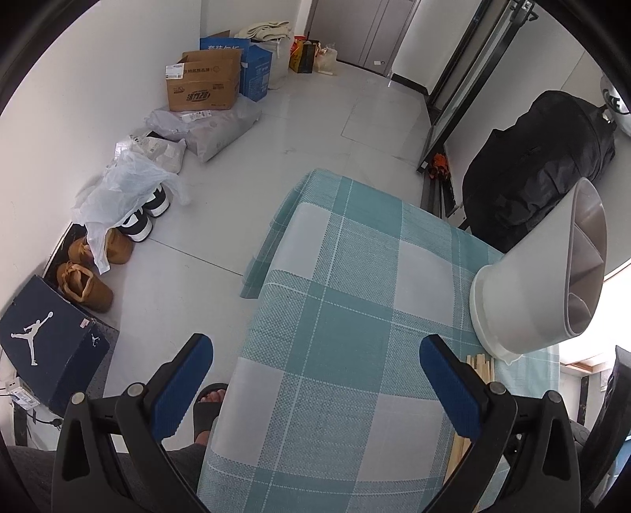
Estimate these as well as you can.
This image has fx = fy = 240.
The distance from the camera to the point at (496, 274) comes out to 18 cm.
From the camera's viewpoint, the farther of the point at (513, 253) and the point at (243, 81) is the point at (243, 81).
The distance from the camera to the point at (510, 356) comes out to 18 cm.
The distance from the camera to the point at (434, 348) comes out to 9 cm.
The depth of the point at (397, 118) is 122 cm.
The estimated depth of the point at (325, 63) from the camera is 128 cm.
